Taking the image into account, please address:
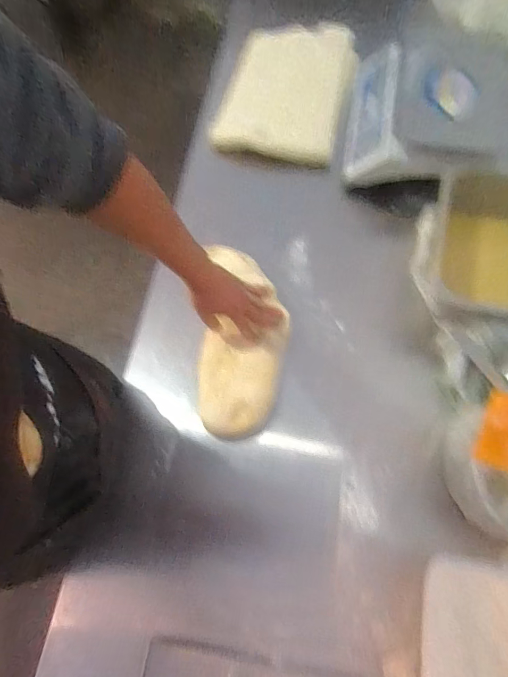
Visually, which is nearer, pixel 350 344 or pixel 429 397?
pixel 429 397

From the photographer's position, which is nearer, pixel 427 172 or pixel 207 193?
pixel 427 172

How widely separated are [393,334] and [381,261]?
178 millimetres

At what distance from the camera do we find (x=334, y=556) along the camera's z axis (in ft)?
2.031

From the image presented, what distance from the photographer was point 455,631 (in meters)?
0.492

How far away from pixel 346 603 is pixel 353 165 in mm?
889

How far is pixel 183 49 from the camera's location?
2.048m

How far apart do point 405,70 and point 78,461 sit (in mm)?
1071

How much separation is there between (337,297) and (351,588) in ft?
1.844

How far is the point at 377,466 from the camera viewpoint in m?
0.677

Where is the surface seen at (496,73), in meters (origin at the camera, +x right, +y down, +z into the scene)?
(0.560, -0.579, 1.014)

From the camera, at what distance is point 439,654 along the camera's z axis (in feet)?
1.589

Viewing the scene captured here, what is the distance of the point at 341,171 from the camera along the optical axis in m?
0.947

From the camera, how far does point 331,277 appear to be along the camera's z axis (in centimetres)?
85.6

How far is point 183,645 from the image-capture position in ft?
1.749

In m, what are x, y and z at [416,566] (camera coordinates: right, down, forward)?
(0.271, 0.382, 0.565)

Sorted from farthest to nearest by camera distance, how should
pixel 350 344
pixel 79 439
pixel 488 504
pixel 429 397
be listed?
pixel 350 344, pixel 429 397, pixel 488 504, pixel 79 439

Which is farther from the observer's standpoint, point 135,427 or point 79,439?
point 135,427

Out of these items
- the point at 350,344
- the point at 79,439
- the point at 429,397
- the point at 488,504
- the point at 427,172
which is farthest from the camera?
the point at 427,172

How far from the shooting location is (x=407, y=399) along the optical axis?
0.707 m

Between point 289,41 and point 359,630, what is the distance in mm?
1373

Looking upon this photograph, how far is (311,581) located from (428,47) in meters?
1.150

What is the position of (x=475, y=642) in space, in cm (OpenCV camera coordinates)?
(33.0, 45.1, 47.7)
